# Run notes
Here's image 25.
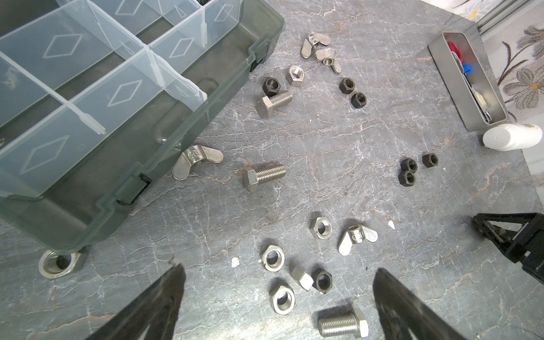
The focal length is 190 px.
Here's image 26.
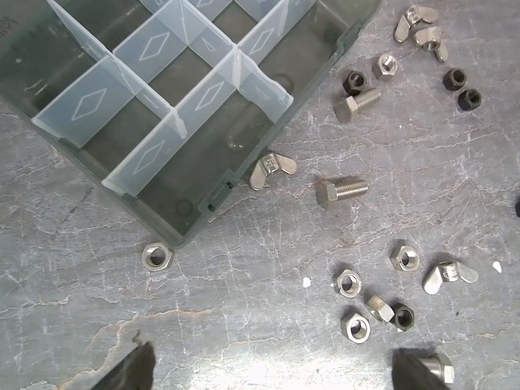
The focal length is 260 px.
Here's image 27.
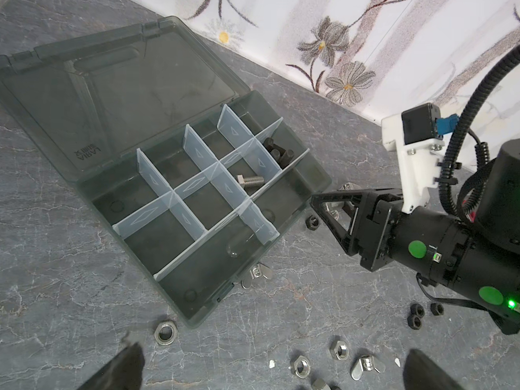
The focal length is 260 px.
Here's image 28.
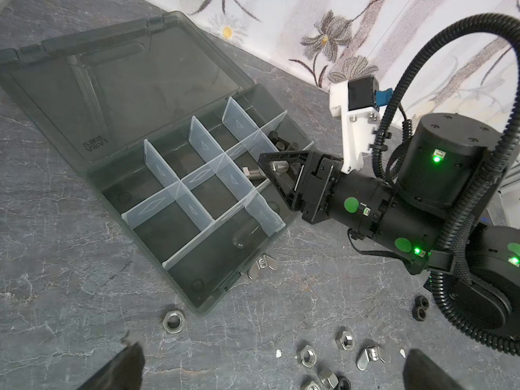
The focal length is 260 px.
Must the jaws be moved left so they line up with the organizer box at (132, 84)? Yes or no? Yes.
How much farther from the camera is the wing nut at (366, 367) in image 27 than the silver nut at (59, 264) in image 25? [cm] 22.4
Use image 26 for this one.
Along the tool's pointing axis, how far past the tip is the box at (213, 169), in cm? 18.6
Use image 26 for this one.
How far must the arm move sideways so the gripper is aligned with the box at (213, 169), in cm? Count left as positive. 5.5
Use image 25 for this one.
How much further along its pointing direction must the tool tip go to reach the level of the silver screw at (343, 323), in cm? 5.1
